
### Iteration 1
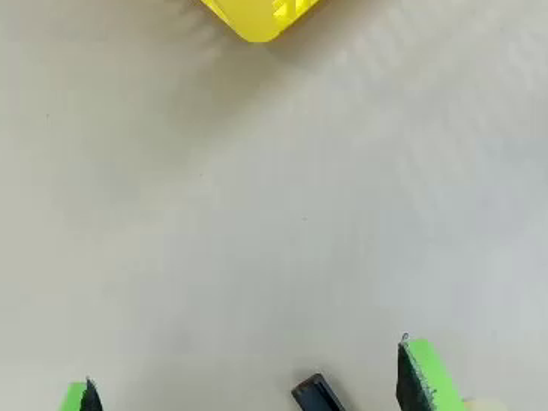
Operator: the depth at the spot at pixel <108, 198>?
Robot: The camera is 25.7 cm from the spot at pixel <108, 198>.
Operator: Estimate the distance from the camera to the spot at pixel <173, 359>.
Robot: Looks like 24.5 cm.
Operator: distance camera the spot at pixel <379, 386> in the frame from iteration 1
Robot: Roughly 23.6 cm from the viewpoint.

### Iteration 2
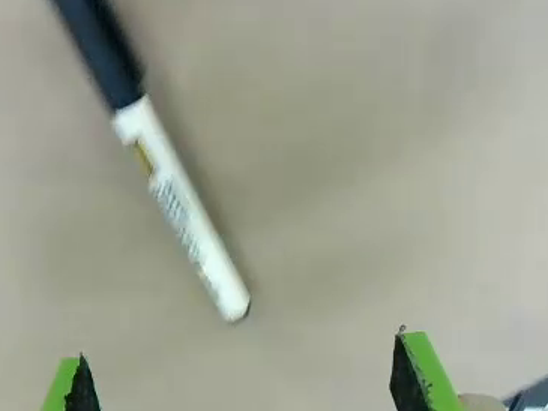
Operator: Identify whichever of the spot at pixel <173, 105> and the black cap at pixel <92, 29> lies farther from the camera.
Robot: The spot at pixel <173, 105> is further.
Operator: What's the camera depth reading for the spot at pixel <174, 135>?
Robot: It's 17.2 cm away.
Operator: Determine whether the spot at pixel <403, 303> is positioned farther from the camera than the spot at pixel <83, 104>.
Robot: Yep

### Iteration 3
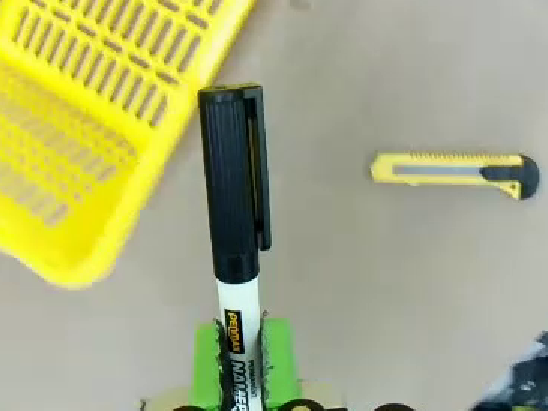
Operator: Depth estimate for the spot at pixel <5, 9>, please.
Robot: Approximately 42.2 cm.

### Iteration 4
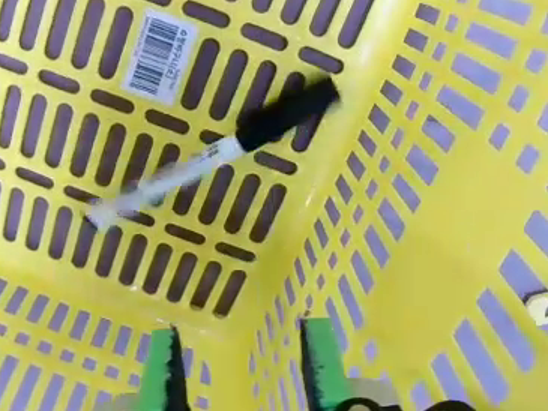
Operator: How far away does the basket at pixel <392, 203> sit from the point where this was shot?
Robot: The depth is 20.8 cm.

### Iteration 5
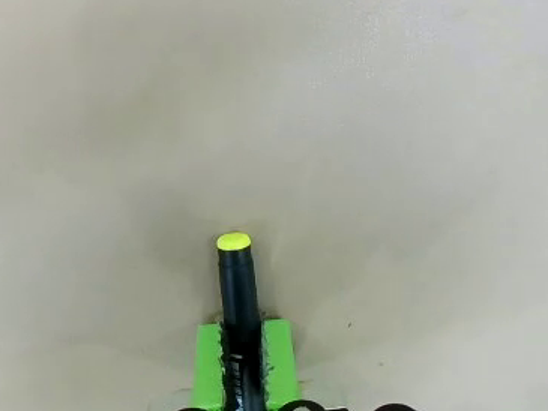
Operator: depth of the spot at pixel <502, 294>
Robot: Approximately 16.1 cm.
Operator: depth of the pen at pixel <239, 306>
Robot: I'd say 14.8 cm.
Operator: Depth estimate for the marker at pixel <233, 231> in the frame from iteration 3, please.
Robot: It's about 12.8 cm away.
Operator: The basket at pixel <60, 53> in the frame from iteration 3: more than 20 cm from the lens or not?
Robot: Yep
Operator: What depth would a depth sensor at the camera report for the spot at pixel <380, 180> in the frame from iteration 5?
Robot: Roughly 14.8 cm from the viewpoint.
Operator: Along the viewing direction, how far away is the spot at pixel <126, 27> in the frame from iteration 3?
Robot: I'd say 42.9 cm.
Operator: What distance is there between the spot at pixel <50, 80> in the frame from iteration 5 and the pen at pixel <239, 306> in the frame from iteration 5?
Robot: Around 8.1 cm.
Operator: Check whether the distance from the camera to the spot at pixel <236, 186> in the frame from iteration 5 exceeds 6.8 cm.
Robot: Yep
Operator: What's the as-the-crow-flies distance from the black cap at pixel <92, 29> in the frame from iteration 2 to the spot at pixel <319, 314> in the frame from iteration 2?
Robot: I'd say 13.4 cm.
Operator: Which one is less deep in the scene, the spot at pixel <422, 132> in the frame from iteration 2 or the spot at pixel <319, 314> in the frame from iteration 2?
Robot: The spot at pixel <422, 132> in the frame from iteration 2 is the nearer one.
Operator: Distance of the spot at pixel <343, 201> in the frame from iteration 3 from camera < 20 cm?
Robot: Nope
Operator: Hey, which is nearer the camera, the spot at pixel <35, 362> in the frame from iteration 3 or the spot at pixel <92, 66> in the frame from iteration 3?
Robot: That would be the spot at pixel <92, 66> in the frame from iteration 3.
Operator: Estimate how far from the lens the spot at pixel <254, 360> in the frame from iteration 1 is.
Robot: It's roughly 24.2 cm from the lens.
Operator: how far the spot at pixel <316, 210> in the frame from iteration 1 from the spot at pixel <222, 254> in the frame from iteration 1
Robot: I get 4.7 cm.
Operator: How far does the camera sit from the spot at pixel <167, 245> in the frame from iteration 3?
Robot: It's 49.0 cm away.
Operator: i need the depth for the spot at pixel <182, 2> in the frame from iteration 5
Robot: Looks like 13.2 cm.
